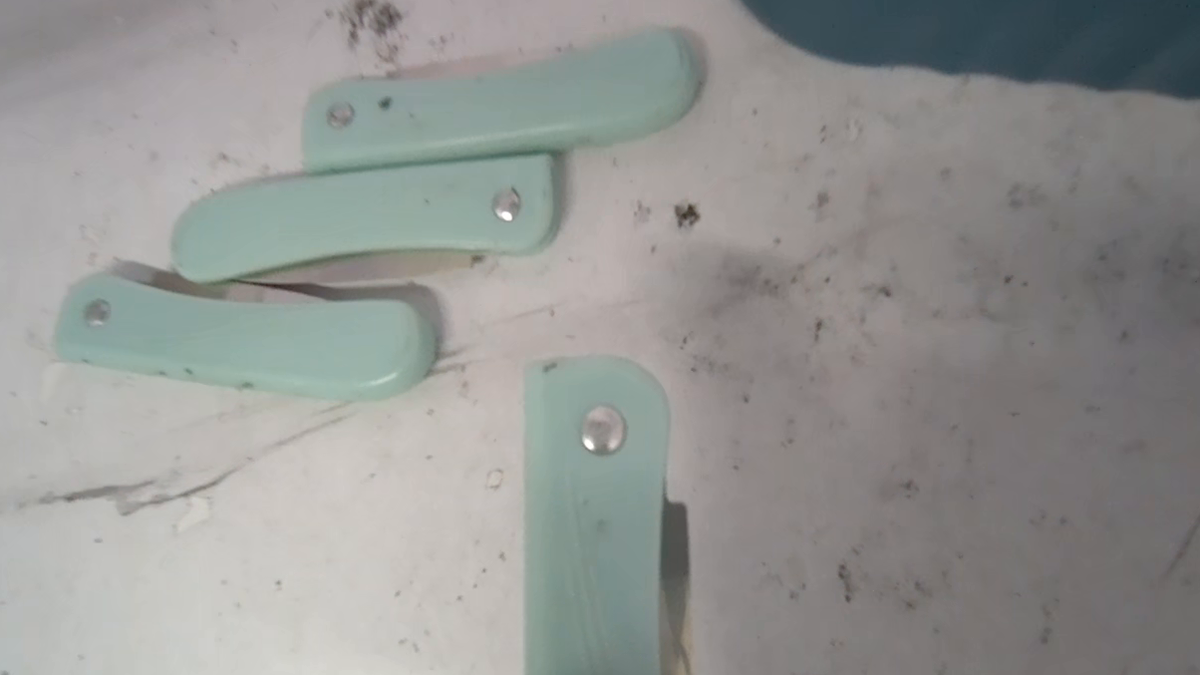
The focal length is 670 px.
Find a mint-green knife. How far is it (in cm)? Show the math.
Location: (603, 94)
Endpoints: (303, 142), (698, 75)
Span in pixels = √((698 - 303)² + (142 - 75)²) = 401 px
Actual span ≈ 9.8 cm
Depth = focal length × actual span / span in pixels = 670 × 9.8 / 401 = 16.4 cm
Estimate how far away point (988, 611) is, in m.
0.135
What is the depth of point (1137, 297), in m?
0.141
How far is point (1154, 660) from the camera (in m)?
0.130
